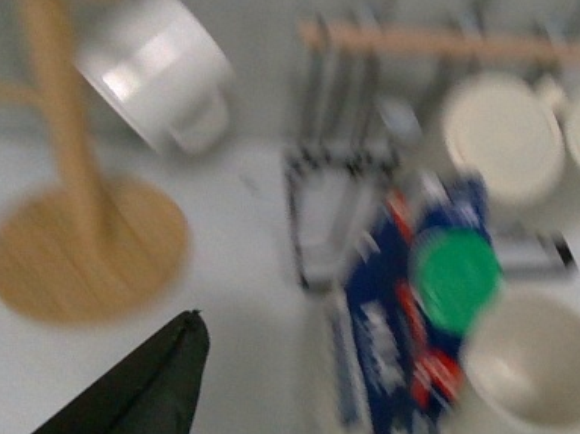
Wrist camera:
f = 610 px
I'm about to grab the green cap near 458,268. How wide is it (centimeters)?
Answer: 2.9 cm
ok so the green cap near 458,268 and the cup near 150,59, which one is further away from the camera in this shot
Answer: the cup
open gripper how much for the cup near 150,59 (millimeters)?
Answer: 65 mm
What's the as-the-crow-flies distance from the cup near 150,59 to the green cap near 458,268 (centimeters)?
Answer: 21.2 cm
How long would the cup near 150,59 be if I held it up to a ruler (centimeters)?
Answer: 10.2 cm
